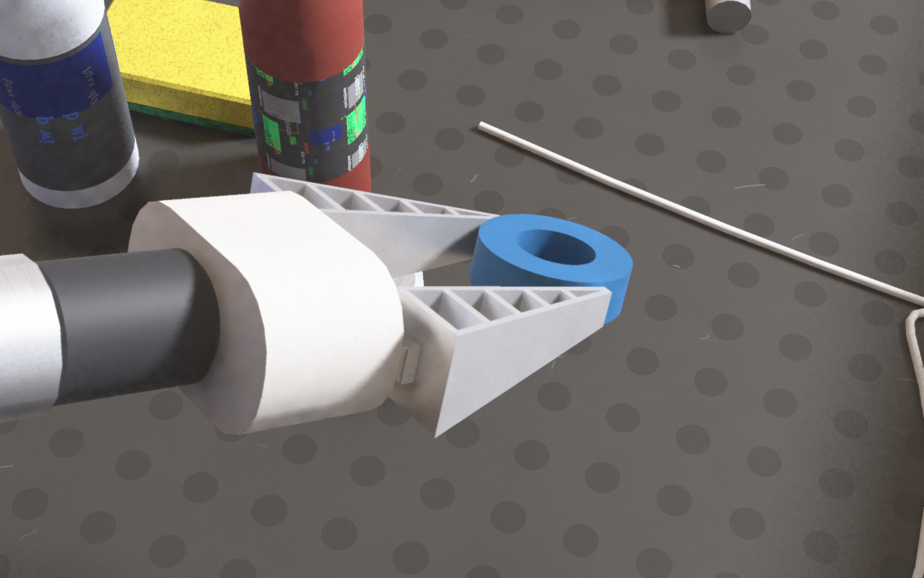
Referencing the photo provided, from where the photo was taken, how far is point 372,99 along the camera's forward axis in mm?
894

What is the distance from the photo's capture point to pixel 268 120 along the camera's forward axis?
77.4 centimetres

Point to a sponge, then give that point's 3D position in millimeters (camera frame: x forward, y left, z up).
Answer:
[183, 61], at (868, 158, 129)

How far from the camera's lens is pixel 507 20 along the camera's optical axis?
3.065 feet

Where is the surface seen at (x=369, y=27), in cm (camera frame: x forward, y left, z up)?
(92.9, 5.6, 15.9)

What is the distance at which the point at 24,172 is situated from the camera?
83.0cm

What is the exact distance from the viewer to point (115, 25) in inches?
34.80

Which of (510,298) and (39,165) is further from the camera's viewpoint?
(39,165)

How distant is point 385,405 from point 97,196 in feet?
0.677

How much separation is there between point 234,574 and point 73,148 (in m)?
0.246

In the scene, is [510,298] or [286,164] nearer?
[510,298]

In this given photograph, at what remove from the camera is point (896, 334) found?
2.629 feet

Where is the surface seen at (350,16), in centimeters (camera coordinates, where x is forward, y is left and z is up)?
(73.1, 5.3, 13.0)

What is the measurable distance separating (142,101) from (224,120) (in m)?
0.050

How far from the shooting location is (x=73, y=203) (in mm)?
838

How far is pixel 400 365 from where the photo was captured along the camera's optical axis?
19.79 inches

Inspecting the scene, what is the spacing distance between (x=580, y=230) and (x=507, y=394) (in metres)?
0.178

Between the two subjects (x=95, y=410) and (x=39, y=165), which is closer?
(x=95, y=410)
